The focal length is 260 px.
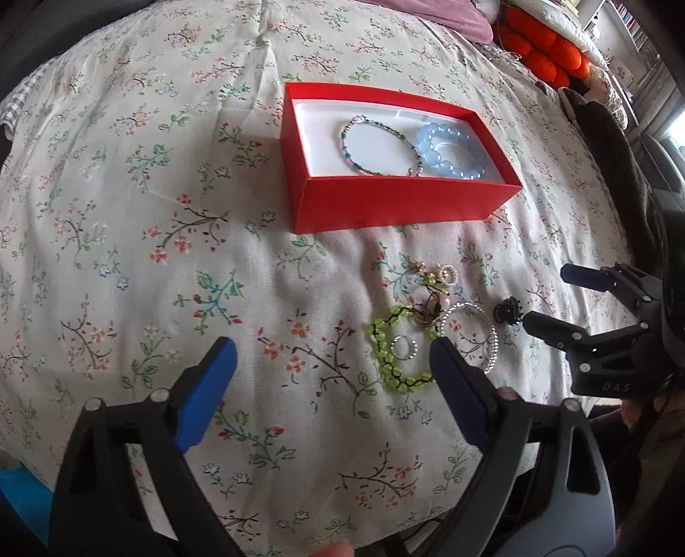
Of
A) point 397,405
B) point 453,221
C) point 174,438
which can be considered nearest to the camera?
point 174,438

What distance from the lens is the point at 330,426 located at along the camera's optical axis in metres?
0.13

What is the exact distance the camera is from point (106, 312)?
0.12 meters

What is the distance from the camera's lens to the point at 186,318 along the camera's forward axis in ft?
0.44

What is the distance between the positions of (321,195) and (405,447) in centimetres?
15.9

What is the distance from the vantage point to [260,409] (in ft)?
0.42

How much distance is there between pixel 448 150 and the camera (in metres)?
0.19

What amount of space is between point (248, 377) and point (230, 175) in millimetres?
135

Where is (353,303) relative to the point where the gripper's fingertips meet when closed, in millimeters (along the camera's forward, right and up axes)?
(33, 14, 14)

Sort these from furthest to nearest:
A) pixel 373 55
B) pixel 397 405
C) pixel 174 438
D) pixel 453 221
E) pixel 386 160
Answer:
pixel 373 55 > pixel 453 221 > pixel 386 160 > pixel 397 405 > pixel 174 438

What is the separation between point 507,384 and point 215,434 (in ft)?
0.69

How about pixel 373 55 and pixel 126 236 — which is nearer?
pixel 126 236

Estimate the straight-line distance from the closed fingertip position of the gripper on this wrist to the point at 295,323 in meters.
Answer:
0.03

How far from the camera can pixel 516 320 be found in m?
0.17

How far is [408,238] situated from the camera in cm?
19.2

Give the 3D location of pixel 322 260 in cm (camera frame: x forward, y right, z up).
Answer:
(16.9, -0.6, 0.6)

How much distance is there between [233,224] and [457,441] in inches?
8.43

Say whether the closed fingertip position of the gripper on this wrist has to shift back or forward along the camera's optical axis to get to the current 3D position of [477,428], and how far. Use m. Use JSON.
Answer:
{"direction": "back", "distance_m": 0.067}

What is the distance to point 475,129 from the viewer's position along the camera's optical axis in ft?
0.65

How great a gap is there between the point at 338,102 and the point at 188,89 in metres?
0.16

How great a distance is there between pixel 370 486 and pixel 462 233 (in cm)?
20.6

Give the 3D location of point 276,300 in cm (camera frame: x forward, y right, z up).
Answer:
(15.4, -3.2, -1.8)

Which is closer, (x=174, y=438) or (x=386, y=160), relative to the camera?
(x=174, y=438)

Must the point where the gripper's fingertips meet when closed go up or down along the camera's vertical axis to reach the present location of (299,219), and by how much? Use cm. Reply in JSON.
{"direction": "up", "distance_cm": 6.5}

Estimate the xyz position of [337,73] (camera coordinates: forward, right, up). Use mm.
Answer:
(244, 7, 227)

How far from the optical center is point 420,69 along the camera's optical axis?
0.29 meters

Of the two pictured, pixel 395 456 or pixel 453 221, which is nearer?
pixel 395 456
